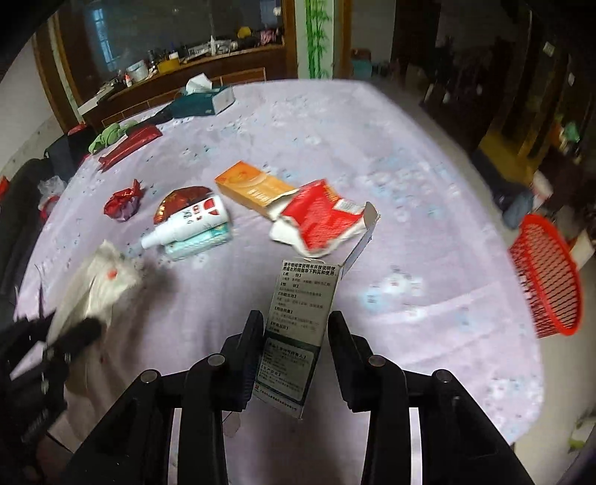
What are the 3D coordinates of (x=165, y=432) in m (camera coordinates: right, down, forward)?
(-0.041, 0.056, 0.048)

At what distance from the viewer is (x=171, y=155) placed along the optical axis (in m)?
0.35

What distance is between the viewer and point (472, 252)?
21.1 centimetres

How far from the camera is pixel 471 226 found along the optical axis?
0.754 ft

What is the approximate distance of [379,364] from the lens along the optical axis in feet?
0.23

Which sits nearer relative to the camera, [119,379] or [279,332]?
[279,332]

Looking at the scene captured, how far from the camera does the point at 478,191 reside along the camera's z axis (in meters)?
1.36

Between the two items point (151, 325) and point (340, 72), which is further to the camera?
point (340, 72)

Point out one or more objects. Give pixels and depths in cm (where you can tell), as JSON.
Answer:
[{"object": "small printed carton", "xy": [300, 328], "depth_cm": 10.0}, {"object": "crumpled red wrapper", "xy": [123, 203], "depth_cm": 24.7}, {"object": "orange box", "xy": [257, 187], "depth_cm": 24.4}, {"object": "torn red carton", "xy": [320, 224], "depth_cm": 23.1}, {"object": "red mesh basket", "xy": [546, 276]}, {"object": "teal box", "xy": [203, 243], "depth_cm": 22.5}]

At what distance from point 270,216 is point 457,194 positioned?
0.875ft

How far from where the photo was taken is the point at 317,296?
10.2cm

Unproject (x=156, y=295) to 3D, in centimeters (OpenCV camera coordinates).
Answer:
(-14.5, 4.0, 20.7)

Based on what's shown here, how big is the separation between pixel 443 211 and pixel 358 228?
0.436 feet

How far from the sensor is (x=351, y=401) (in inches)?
2.61

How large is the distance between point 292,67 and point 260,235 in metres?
1.03

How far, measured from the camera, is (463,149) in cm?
164.0

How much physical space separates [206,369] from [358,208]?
0.23 metres

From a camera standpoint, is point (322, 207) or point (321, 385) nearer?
point (321, 385)
